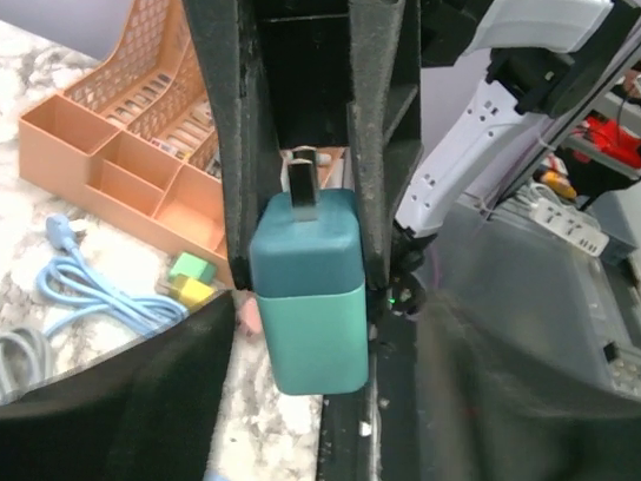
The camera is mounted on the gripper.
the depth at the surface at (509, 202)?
1.004 m.
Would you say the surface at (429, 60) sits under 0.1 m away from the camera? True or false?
False.
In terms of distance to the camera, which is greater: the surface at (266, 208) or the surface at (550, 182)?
The surface at (550, 182).
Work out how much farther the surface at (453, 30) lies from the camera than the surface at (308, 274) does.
0.160 m.
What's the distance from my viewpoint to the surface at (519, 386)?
0.076 m.
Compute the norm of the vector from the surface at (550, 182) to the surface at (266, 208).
1.094 m.
